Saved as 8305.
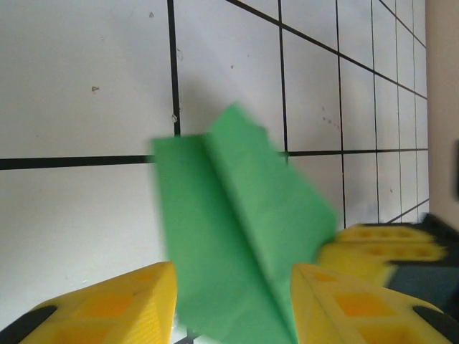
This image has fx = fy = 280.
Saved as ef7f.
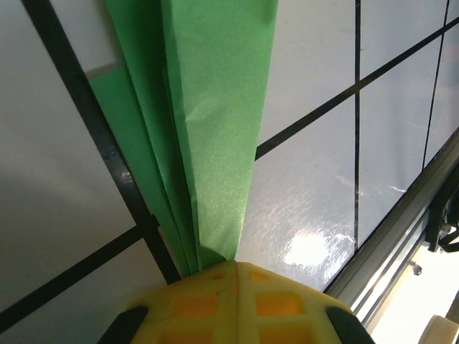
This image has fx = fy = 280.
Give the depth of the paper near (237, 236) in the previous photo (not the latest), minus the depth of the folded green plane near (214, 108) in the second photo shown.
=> 111 mm.
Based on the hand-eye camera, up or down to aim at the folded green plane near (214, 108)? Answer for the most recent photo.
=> Up.
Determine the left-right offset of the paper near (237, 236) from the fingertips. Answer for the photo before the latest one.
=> Right by 4 mm.
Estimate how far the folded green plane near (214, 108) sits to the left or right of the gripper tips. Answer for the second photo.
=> Left by 4 mm.
